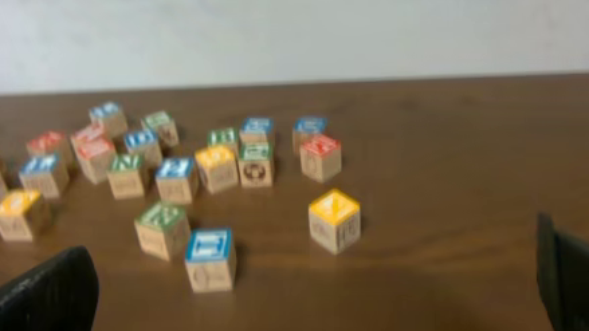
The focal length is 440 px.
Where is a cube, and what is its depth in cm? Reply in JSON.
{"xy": [211, 255], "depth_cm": 30.5}
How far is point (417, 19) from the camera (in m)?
0.59
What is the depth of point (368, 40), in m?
0.60
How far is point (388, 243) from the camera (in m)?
0.35
